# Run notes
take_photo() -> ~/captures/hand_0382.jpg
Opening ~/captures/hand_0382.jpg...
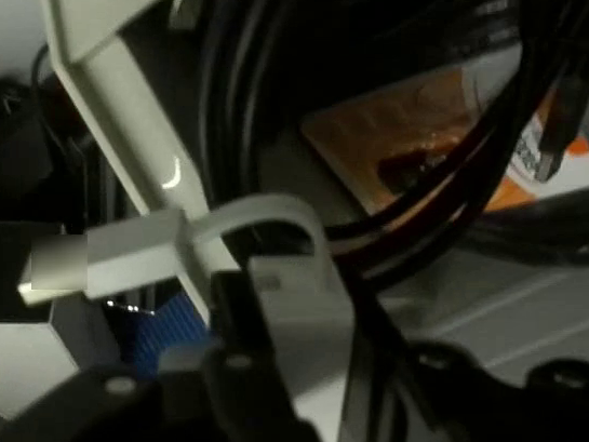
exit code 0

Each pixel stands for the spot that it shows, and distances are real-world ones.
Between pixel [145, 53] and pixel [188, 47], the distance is 2 centimetres.
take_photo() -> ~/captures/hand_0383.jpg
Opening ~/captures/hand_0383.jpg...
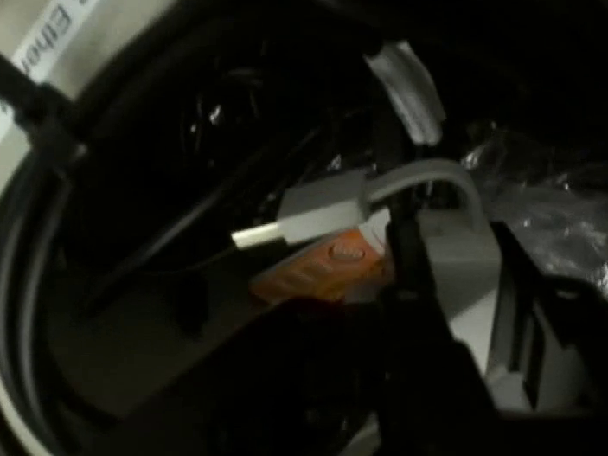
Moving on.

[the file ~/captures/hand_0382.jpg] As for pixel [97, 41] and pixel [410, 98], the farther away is pixel [410, 98].
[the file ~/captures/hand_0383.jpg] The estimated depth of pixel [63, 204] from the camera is 14 centimetres.
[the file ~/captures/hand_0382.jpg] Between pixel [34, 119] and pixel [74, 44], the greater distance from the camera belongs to pixel [34, 119].
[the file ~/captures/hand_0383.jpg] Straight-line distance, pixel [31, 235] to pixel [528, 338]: 11 centimetres.
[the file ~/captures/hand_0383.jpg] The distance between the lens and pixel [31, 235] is 14 centimetres.
